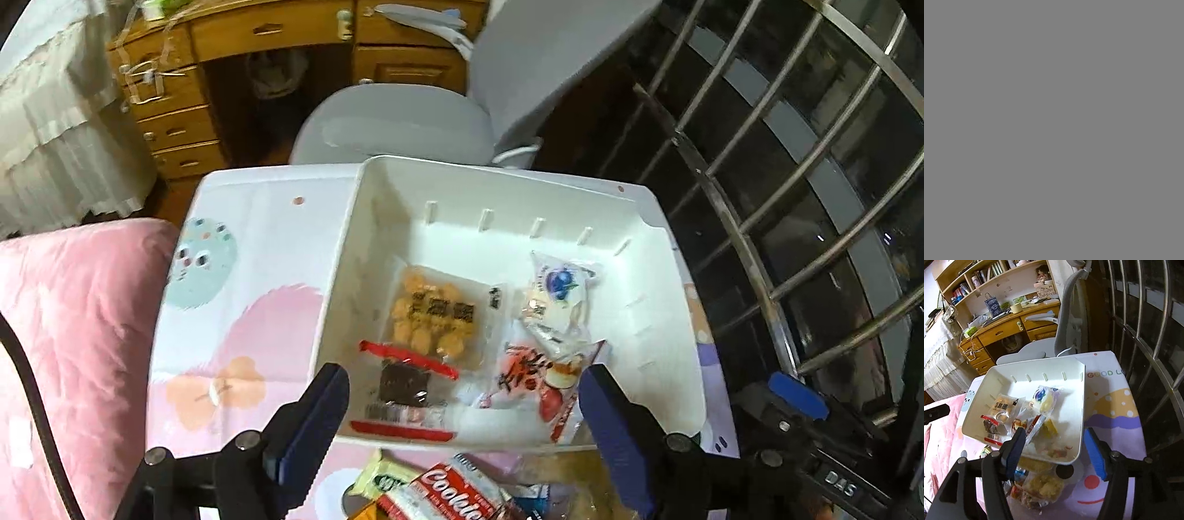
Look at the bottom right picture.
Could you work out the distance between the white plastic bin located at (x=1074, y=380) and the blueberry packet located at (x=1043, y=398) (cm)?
11.5
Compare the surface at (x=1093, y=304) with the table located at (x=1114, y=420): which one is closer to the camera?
table located at (x=1114, y=420)
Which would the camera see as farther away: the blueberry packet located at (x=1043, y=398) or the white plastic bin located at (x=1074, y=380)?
white plastic bin
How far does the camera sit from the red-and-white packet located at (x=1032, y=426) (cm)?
25.0
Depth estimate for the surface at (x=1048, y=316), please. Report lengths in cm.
83.7
